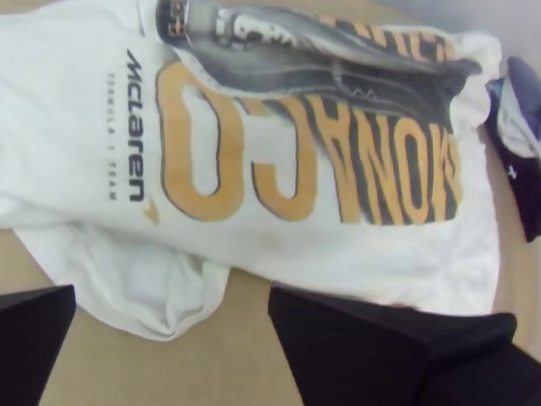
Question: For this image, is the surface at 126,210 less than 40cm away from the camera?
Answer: Yes.

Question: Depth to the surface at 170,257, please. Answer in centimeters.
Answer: 19.8cm.

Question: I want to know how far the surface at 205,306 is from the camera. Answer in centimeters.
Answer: 20.0cm.

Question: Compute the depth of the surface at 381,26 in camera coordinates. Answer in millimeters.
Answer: 393mm.

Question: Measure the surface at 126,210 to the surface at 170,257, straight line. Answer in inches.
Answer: 1.6in.

